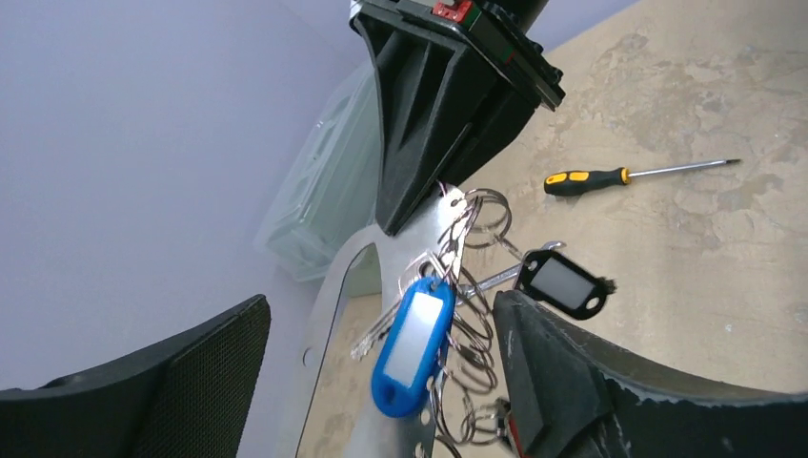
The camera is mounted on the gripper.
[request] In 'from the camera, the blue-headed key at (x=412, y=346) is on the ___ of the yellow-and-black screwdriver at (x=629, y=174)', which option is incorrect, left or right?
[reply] right
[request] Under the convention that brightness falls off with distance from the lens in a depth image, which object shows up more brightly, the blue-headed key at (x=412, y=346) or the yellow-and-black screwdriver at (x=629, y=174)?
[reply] the blue-headed key
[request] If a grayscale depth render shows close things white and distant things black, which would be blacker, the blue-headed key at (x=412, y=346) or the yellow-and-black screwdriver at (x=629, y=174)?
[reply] the yellow-and-black screwdriver
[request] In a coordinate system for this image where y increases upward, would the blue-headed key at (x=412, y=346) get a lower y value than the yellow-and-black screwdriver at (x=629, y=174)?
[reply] yes
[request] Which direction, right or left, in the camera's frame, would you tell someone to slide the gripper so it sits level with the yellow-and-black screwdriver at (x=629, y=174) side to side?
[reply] right
